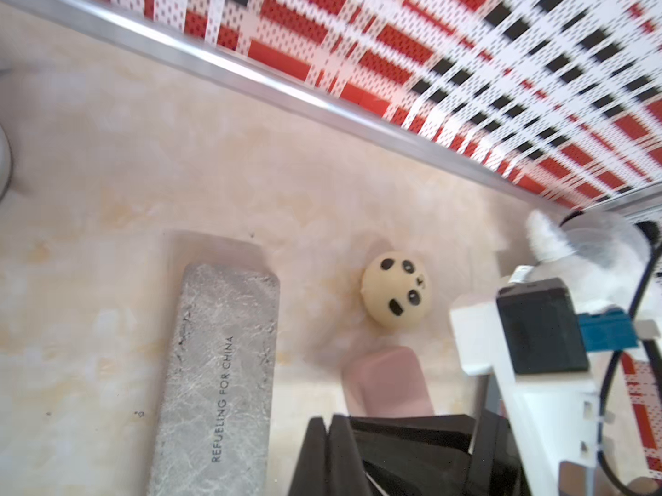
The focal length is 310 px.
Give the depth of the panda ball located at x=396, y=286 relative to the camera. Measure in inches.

Its depth is about 10.7 in.

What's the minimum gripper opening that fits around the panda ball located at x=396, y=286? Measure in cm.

I'd estimate 6.0 cm.

